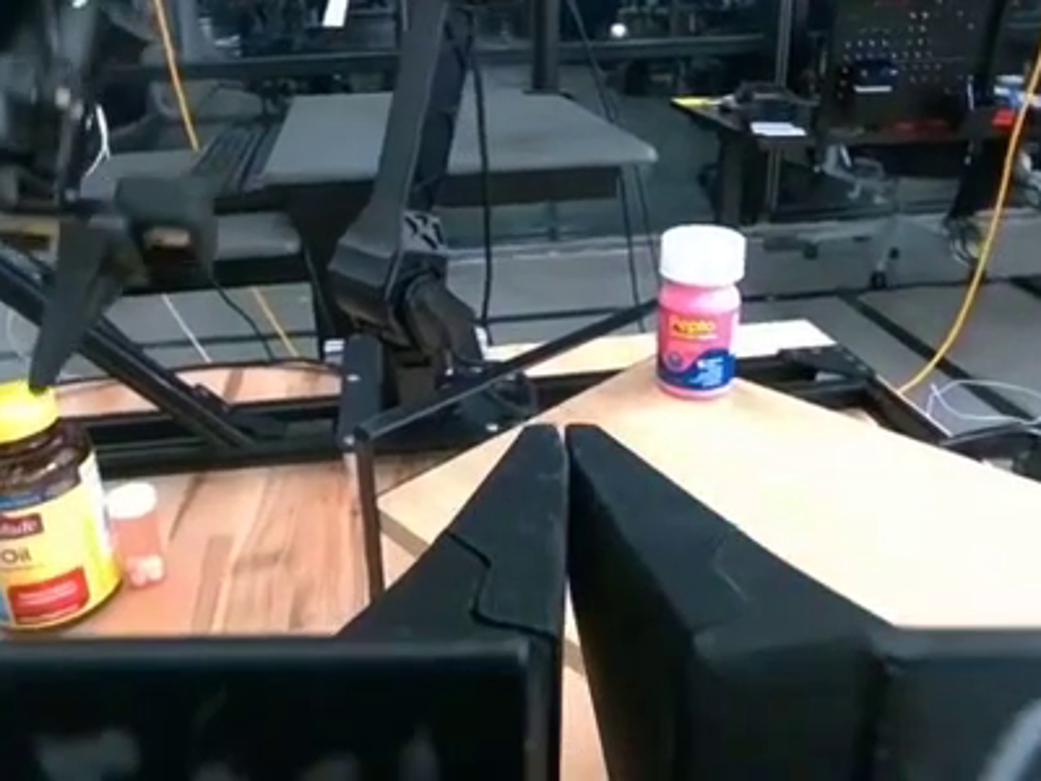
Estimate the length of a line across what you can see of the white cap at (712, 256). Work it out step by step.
True size ≈ 3.8 cm
Opposite edges: (662, 256), (745, 256)
Apparent size = 745 − 662 = 83 px
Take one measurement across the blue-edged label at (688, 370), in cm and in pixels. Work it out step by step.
True size ≈ 3.6 cm
Opposite edges: (659, 370), (735, 370)
Apparent size = 735 − 659 = 76 px
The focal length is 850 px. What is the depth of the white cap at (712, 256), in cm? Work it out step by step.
Distance = focal length × true size / apparent size = 850 × 3.8 / 83 = 38.9 cm
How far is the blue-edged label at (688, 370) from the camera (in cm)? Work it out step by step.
Distance = focal length × true size / apparent size = 850 × 3.6 / 76 = 40.3 cm
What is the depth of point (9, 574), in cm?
45.7
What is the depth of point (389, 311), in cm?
60.2
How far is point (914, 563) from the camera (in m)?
0.29
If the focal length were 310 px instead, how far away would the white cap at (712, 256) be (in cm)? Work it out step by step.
Distance = focal length × true size / apparent size = 310 × 3.8 / 83 = 14.2 cm
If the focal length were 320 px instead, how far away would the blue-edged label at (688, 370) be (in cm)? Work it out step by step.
Distance = focal length × true size / apparent size = 320 × 3.6 / 76 = 15.2 cm
